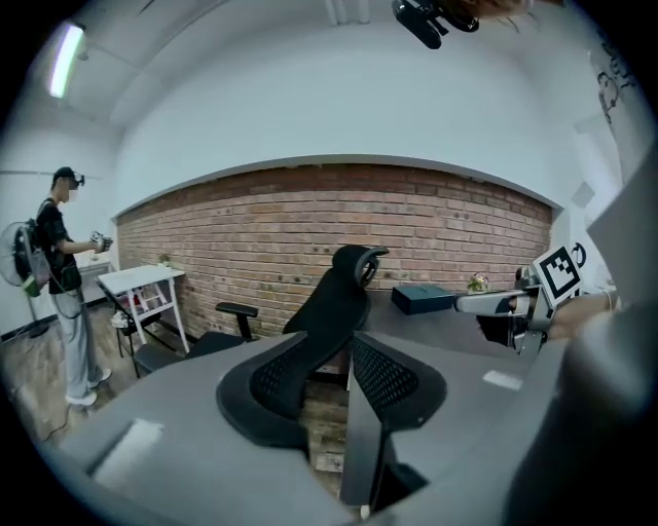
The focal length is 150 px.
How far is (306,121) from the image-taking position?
24.07 inches

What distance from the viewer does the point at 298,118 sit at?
0.613m

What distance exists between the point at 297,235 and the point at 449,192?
0.880 metres

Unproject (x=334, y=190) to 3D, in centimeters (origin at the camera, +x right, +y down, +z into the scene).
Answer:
(1.7, -36.2, 77.5)

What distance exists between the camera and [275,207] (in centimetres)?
82.6

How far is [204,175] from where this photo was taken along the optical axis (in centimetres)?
72.5

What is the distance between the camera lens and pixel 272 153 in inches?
25.85

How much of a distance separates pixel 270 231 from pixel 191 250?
28.68 inches

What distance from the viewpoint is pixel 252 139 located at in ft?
2.157

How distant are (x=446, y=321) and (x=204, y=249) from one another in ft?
4.749

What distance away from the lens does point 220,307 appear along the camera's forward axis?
2.369 feet

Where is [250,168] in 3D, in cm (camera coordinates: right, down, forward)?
(-45.4, -50.7, 74.0)

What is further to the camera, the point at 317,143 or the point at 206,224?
the point at 206,224

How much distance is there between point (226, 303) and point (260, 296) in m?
0.209

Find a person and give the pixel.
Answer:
[60, 269]

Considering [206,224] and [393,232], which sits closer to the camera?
[393,232]

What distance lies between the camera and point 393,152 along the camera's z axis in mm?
588
